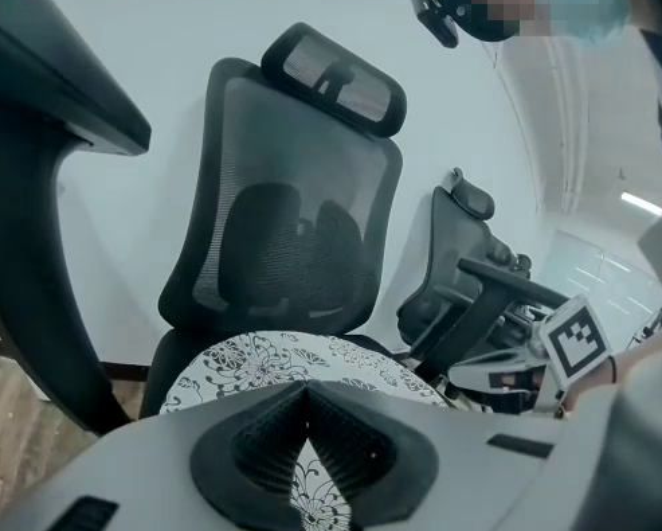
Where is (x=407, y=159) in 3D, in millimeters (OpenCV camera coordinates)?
(290, -395, 710)

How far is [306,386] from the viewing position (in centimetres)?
9.4

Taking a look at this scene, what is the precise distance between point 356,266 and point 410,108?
64.8 centimetres

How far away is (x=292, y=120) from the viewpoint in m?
0.376

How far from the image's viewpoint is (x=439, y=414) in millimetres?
65

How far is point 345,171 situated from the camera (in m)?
0.452

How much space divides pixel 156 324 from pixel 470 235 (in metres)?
1.305

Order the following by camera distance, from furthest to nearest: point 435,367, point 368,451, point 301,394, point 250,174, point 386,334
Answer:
point 386,334
point 435,367
point 250,174
point 301,394
point 368,451

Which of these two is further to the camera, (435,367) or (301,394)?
(435,367)

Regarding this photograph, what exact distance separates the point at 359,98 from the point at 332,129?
11.0 centimetres

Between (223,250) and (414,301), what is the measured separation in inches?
29.75

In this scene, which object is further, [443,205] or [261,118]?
[443,205]

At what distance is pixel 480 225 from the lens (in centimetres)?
96.3

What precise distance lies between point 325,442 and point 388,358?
327mm

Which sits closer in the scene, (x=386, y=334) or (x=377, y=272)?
(x=377, y=272)

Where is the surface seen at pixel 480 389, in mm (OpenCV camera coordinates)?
(173, 134, 183)

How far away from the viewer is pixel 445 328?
577mm

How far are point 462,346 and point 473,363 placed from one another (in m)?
0.196

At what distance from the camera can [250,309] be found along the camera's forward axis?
1.170 ft

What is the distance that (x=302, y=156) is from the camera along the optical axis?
15.38 inches

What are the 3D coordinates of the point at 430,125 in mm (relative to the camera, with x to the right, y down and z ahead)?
(412, -564, 716)

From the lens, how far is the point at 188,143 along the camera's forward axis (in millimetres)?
353

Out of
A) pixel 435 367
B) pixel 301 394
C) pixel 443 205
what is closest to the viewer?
pixel 301 394
